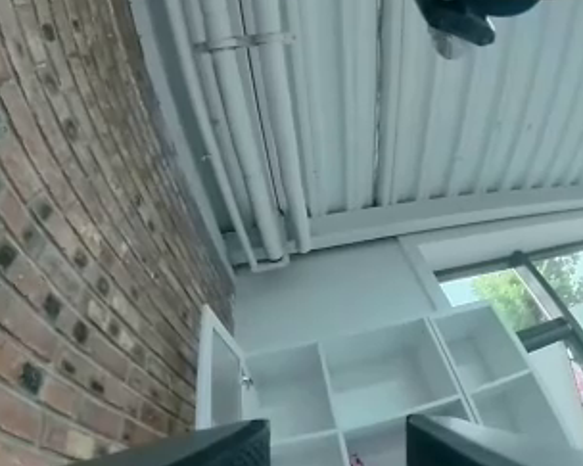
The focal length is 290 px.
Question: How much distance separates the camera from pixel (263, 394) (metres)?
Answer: about 1.036 metres

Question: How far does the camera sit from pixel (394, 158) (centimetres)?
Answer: about 163.3 centimetres

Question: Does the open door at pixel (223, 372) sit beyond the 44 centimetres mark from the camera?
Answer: yes

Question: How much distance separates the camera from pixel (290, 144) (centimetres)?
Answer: about 112.8 centimetres

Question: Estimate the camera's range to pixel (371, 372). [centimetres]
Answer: about 103.6 centimetres

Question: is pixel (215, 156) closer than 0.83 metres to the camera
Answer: no

